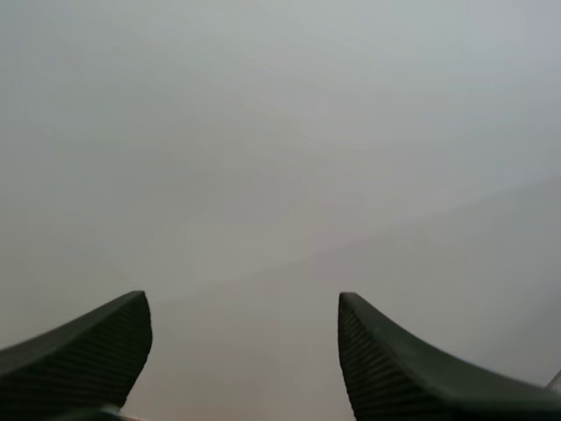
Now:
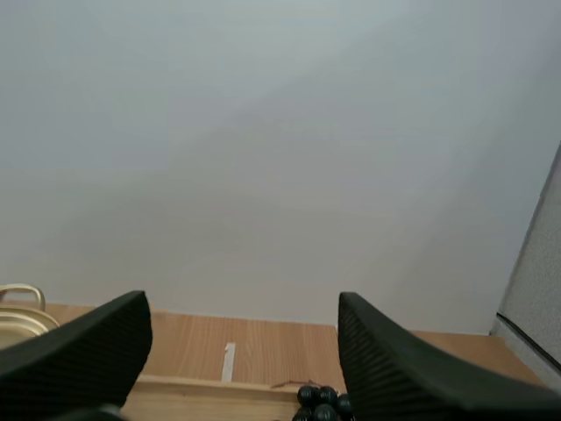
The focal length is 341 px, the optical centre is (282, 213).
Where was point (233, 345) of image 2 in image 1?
out of view
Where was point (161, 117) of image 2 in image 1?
[146, 274]
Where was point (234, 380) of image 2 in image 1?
out of view
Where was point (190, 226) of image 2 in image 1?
[170, 362]
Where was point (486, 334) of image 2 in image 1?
out of view
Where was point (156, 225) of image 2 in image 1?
hidden
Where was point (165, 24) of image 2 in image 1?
[154, 195]
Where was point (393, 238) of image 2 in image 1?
hidden
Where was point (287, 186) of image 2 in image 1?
[271, 346]
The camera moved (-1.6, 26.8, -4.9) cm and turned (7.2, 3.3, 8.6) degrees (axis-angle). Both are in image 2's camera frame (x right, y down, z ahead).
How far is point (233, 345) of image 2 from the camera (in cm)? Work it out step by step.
In image 1: out of view, so can't triangulate
Estimated depth ≈ 46.8 cm
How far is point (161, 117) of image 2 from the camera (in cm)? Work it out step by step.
In image 1: (146, 274)
Lens distortion: small
Corrected for the turn = (146, 274) rotated by (-7.2, -3.3, -8.6) degrees = (132, 344)
Disparity in y = 344 - 117 = 227 px
Pixels from centre = 344 - 213 = 131 px
Depth = (focal length · move down - pixels from centre · move ahead) / disparity = (341 · 26.8 - 131 · (-4.9)) / 227 = (9138.8 - (-641.9)) / 227 = 9780.7 / 227 = 43.1 cm
